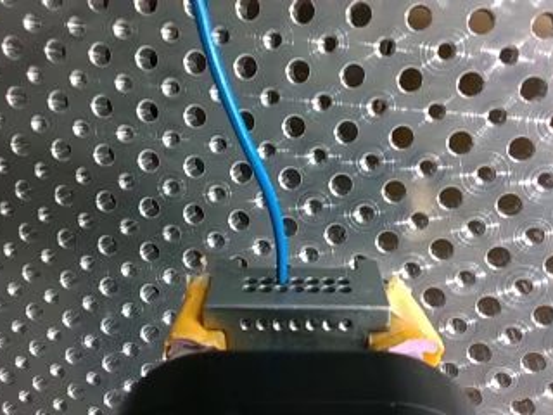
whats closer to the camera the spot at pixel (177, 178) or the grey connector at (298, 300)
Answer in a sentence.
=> That would be the grey connector at (298, 300).
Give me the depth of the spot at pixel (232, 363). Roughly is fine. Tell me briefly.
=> 8 centimeters, roughly.
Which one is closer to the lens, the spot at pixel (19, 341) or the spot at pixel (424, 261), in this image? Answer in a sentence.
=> Pretty sure it's the spot at pixel (424, 261).
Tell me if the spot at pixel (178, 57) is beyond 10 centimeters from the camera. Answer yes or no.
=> yes
